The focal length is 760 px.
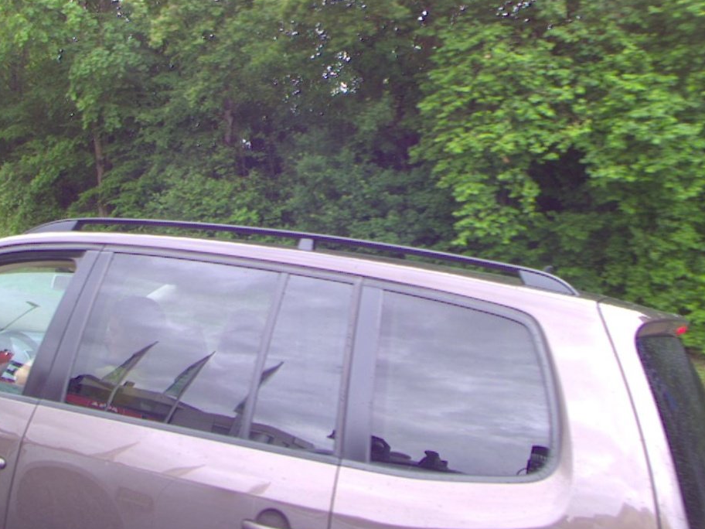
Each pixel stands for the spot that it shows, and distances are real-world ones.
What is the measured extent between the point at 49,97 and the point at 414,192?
12.4 metres

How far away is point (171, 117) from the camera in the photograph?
19.5 metres

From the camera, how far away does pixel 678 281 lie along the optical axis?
1392 cm

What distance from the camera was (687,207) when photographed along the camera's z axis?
13.7m

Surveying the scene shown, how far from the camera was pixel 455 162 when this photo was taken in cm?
1392

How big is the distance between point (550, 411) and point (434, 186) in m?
12.8

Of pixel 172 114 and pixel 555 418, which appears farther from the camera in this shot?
pixel 172 114

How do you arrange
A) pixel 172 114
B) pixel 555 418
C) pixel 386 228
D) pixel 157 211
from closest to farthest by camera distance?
pixel 555 418, pixel 386 228, pixel 172 114, pixel 157 211

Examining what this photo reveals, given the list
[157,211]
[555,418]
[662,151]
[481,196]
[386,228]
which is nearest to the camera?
[555,418]

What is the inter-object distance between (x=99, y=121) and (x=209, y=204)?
6.06m

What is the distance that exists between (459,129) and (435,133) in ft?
4.39

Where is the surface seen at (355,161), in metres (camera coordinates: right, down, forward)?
(0.02, -2.19, 16.96)

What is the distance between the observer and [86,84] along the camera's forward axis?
1909 centimetres

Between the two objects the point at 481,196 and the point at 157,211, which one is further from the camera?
the point at 157,211

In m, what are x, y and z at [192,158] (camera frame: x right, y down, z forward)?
(-4.43, -2.80, 20.64)

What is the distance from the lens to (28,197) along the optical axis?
24340 millimetres

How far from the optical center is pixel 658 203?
13.8 m

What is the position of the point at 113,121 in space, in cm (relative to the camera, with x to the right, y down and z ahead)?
(-620, -354, 1923)

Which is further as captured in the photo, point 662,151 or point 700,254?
point 700,254

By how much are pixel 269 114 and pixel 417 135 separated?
8819mm

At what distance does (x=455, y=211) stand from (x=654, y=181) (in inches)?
165

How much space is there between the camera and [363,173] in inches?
630

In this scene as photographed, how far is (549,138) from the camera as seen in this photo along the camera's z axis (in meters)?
12.8
